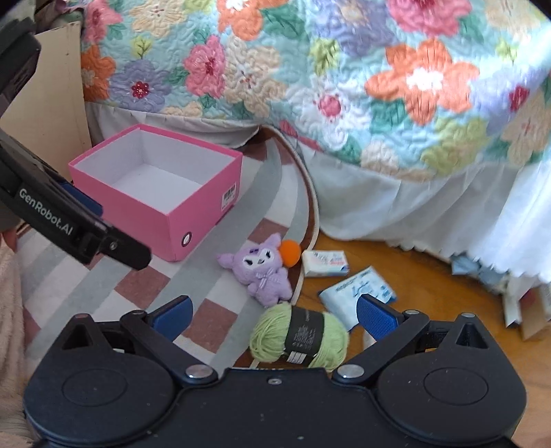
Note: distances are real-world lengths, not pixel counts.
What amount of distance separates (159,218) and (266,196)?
0.263 m

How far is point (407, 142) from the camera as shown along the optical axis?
1.092ft

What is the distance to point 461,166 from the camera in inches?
12.75

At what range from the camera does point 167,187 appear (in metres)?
0.511

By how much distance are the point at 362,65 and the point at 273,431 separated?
17.37 inches

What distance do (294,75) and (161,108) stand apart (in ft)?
1.127

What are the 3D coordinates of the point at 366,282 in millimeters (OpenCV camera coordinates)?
(157, 73, 415)

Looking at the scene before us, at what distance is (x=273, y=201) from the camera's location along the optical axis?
0.528m

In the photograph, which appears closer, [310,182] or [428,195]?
[428,195]

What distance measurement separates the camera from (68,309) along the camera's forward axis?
0.960 feet

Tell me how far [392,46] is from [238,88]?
0.294 metres

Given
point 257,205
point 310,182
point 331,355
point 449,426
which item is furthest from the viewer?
point 257,205

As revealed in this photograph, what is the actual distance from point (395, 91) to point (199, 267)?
1.350 feet

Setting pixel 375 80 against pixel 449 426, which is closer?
pixel 449 426

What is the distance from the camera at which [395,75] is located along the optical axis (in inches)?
12.00

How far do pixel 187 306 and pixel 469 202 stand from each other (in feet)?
1.658

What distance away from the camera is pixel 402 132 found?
331 millimetres

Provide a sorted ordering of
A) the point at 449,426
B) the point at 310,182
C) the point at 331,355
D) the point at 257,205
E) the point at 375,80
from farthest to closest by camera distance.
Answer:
the point at 257,205
the point at 310,182
the point at 375,80
the point at 331,355
the point at 449,426

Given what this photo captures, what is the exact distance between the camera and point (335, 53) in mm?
322

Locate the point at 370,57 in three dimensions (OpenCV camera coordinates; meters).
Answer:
(0.151, -0.287, 0.309)

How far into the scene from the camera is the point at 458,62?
24.9 cm

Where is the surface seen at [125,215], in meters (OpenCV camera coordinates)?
(-0.237, -0.037, 0.359)

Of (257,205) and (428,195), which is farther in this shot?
(257,205)
